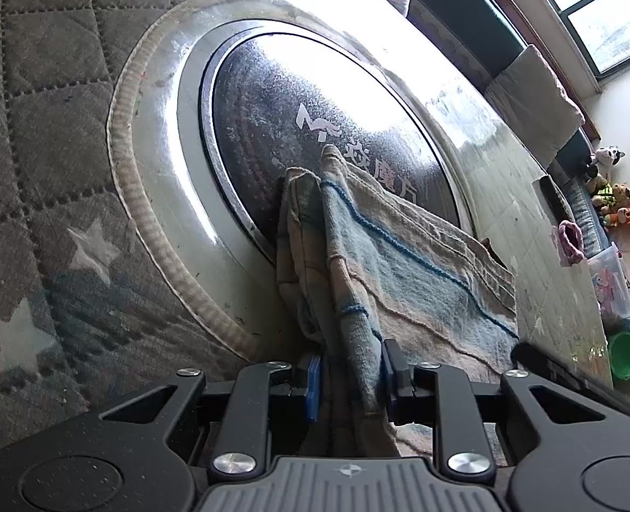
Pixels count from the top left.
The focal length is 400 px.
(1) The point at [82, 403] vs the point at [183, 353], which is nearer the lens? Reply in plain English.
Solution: The nearer to the camera, of the point at [82, 403] and the point at [183, 353], is the point at [82, 403].
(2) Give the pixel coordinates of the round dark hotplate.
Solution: [317, 114]
